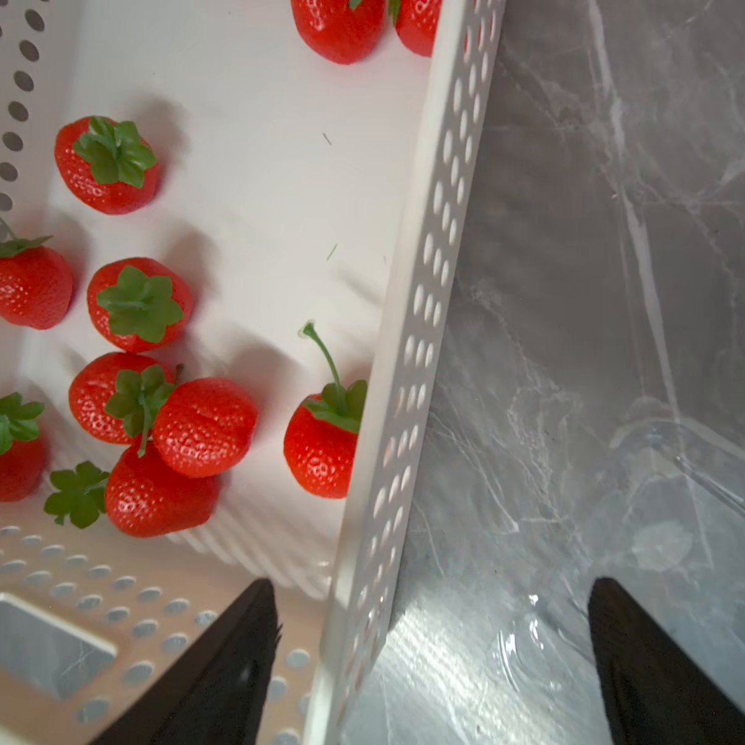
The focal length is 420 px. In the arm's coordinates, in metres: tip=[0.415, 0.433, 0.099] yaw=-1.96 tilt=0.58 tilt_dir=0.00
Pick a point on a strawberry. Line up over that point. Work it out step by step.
Strawberry: at (17, 275)
Where the gripper would land: (483, 509)
Error right in the image ≈ -0.226 m
Error up in the image ≈ 0.097 m
Image right, in the arm's axes = (cos(yaw), sin(yaw)) = (cos(-1.96), sin(-1.96)) = (-0.379, -0.925)
Image up, in the arm's axes = (-sin(yaw), cos(yaw)) = (0.925, -0.379)
Move = error right · image right + error up · image up = -0.226 · (-0.379, -0.925) + 0.097 · (0.925, -0.379) = (0.175, 0.172) m
Goal = tip + move = (0.415, 0.433) + (0.175, 0.172) = (0.590, 0.605) m
Length of the move = √(0.175² + 0.172²) = 0.245 m
Lined up to begin with (within 0.02 m)? 0.245 ≥ 0.02, so no
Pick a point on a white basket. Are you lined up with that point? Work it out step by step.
White basket: at (315, 156)
Where the gripper would land: (483, 509)
Error right in the image ≈ -0.079 m
Error up in the image ≈ 0.149 m
Image right, in the arm's axes = (cos(yaw), sin(yaw)) = (cos(-1.96), sin(-1.96)) = (-0.379, -0.925)
Image up, in the arm's axes = (-sin(yaw), cos(yaw)) = (0.925, -0.379)
Move = error right · image right + error up · image up = -0.079 · (-0.379, -0.925) + 0.149 · (0.925, -0.379) = (0.168, 0.017) m
Goal = tip + move = (0.415, 0.433) + (0.168, 0.017) = (0.583, 0.450) m
Length of the move = √(0.168² + 0.017²) = 0.169 m
Lined up (within 0.02 m)? 0.169 ≥ 0.02, so no
